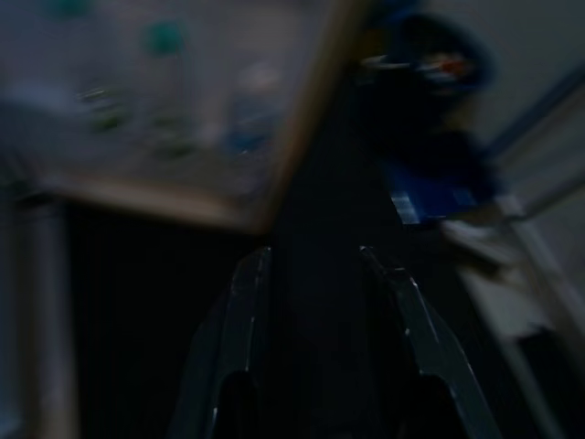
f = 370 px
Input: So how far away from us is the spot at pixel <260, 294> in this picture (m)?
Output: Approximately 0.085 m.
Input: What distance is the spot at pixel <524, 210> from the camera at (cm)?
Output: Approximately 101.4 cm.
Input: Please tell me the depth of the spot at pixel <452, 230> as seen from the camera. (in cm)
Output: Approximately 90.5 cm.
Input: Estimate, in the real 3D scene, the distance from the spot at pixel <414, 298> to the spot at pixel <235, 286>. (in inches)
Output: Approximately 1.6 in.
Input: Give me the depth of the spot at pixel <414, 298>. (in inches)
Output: Approximately 3.1 in.
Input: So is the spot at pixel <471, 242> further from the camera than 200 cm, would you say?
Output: Nope.
